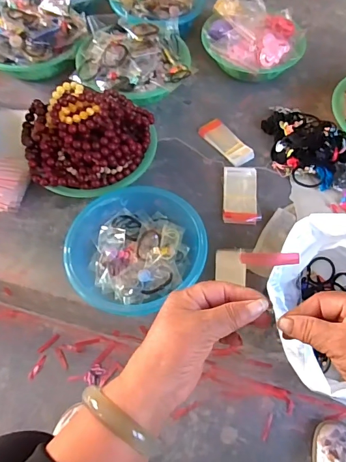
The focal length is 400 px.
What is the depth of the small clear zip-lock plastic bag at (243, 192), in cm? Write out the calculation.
Edge pixels: (241, 167), (241, 224)
Real size ~ 11.2 cm
Size in pixels = 224 - 167 = 57 px
Distance from the camera = focal length * real size / size in pixels = 400 * 11.2 / 57 = 78.6 cm
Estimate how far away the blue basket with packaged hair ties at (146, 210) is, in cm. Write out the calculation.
Edge pixels: (62, 251), (207, 251)
Real size ~ 25.0 cm
Size in pixels = 207 - 62 = 145 px
Distance from the camera = focal length * real size / size in pixels = 400 * 25.0 / 145 = 69.0 cm
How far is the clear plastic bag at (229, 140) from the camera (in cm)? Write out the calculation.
Edge pixels: (205, 123), (247, 161)
Real size ~ 12.2 cm
Size in pixels = sqrt((247 - 205)**2 + (161 - 123)**2) = 57 px
Distance from the camera = focal length * real size / size in pixels = 400 * 12.2 / 57 = 85.6 cm
